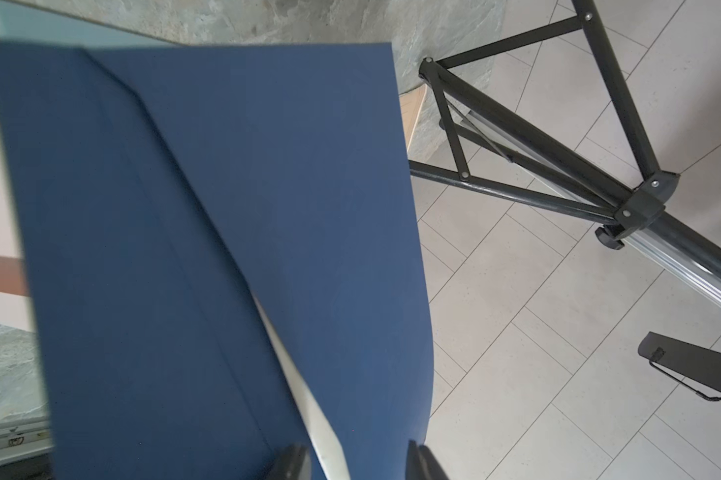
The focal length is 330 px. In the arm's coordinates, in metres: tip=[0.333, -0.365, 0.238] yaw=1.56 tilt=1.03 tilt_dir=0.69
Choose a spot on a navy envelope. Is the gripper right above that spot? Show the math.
Navy envelope: at (285, 212)
Where the gripper would land: (11, 68)
Gap right in the picture ≈ 0.030 m
Gap up in the picture ≈ 0.022 m, ignoring height (the point only appears below the landing spot because of the viewpoint)
Picture right, in the arm's axes = (cos(yaw), sin(yaw)) = (cos(1.56), sin(1.56)) = (0.011, 1.000)
Picture up, in the arm's axes = (-sin(yaw), cos(yaw)) = (-1.000, 0.011)
Move = gap right × picture right + gap up × picture up = 0.030 × (0.011, 1.000) + 0.022 × (-1.000, 0.011) = (-0.022, 0.030) m
New position = tip + move = (0.333, -0.365) + (-0.022, 0.030) = (0.311, -0.335) m
Length of the move = √((-0.022)² + 0.030²) = 0.037 m
Lined up (within 0.02 m)? 0.037 ≥ 0.02, so no
